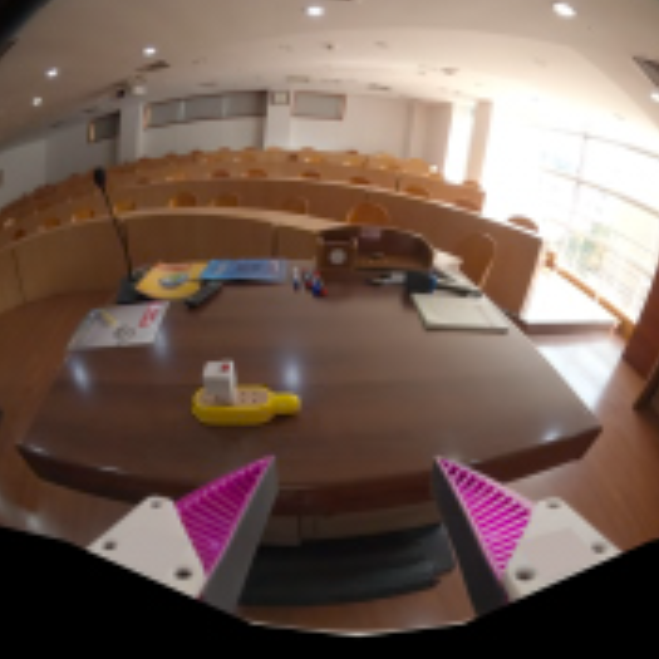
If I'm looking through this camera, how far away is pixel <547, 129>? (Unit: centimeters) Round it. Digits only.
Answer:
387
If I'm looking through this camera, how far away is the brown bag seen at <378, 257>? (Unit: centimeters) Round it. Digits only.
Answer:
115
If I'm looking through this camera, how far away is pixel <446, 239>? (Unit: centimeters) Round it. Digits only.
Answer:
291
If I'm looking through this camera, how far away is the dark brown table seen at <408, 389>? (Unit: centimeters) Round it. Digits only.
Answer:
62
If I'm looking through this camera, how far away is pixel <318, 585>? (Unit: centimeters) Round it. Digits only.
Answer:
95
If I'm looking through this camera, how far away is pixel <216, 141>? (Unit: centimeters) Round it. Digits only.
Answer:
641
